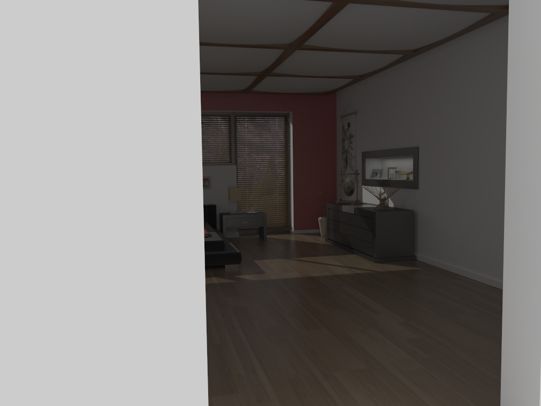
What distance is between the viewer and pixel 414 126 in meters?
5.69

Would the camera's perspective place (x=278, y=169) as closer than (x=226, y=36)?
No

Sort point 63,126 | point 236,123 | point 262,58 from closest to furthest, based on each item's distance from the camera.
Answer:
point 63,126 → point 262,58 → point 236,123

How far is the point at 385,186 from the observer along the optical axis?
6.42 meters

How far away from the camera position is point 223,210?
774 cm

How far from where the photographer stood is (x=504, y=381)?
1885mm

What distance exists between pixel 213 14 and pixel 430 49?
9.24ft

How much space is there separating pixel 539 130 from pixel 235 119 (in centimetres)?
663

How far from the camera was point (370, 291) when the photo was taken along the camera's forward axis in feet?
14.0

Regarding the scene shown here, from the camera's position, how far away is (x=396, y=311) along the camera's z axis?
367 cm

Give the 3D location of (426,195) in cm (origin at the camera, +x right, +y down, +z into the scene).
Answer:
(183, -9, 548)

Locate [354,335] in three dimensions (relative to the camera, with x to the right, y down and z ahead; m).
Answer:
(0.57, 0.89, 3.16)

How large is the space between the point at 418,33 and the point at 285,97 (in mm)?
3904

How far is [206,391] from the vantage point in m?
1.42

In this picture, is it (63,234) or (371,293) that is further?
(371,293)

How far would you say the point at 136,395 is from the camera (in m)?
1.37

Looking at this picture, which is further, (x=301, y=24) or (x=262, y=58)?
(x=262, y=58)

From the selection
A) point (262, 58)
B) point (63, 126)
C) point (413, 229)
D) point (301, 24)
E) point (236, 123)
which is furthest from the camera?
point (236, 123)

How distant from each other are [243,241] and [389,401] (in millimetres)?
5231

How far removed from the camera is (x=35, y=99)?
4.14 ft

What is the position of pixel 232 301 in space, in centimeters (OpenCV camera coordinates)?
(-33, 84, 404)

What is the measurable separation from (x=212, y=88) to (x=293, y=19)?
3.24 meters

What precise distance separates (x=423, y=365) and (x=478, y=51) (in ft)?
10.6
